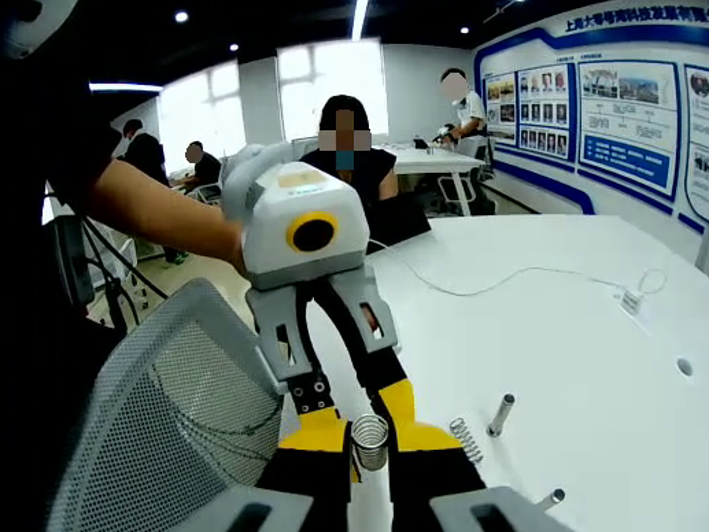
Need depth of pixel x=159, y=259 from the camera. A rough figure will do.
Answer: 311 cm
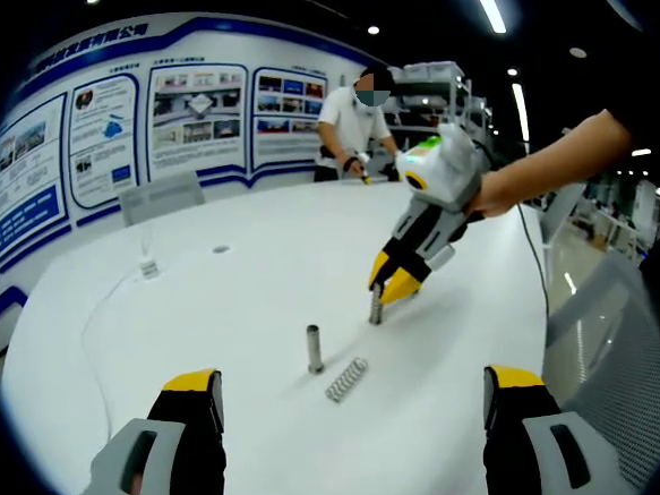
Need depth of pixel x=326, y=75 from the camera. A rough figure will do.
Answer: 234 cm
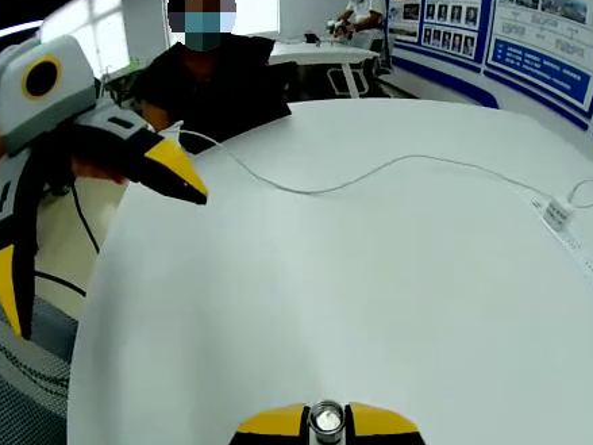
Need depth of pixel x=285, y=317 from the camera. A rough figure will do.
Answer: 21 cm
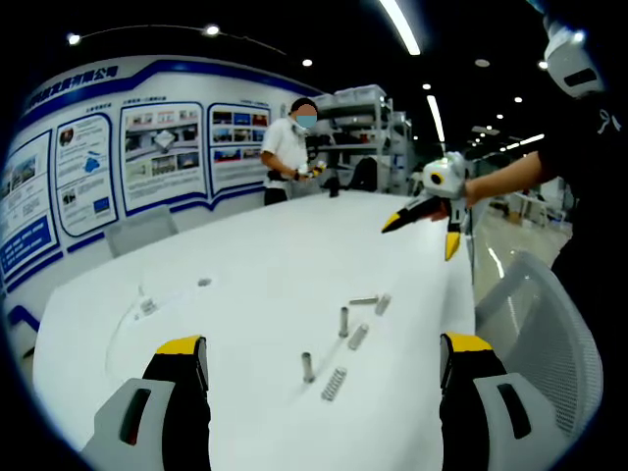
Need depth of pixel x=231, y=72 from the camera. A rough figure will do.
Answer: 172 cm
